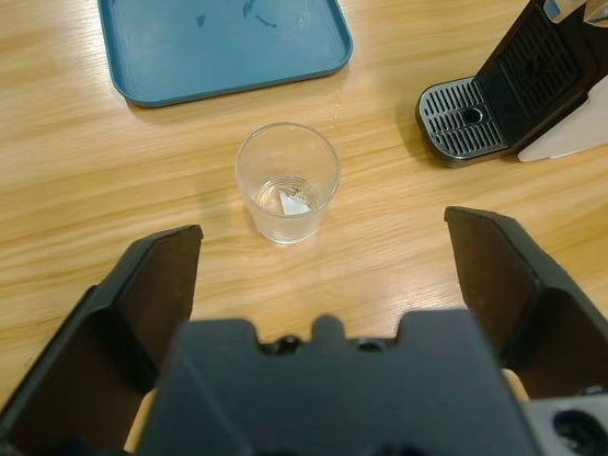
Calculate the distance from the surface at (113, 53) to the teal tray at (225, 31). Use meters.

I get 0.111 m.

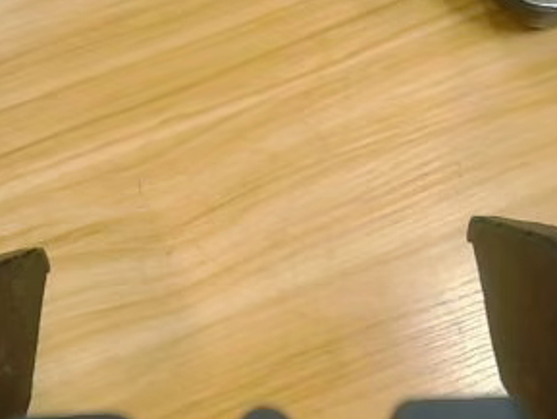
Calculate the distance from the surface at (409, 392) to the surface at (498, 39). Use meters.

I get 0.174 m.

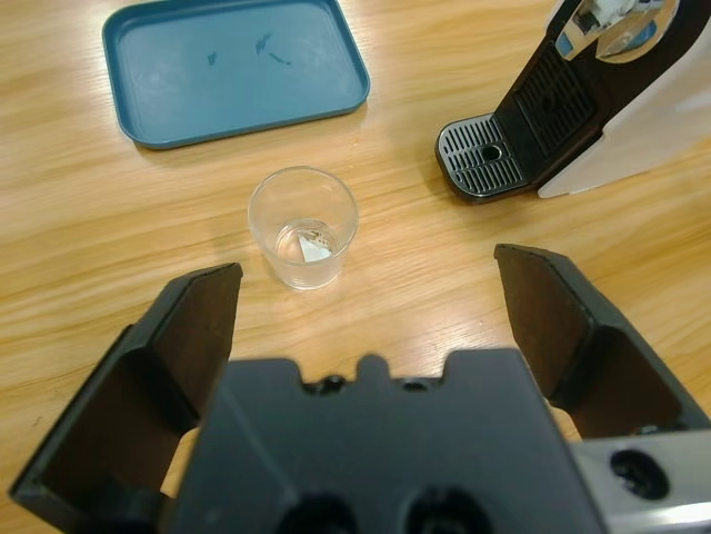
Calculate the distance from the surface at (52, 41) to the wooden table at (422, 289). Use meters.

I get 0.441 m.

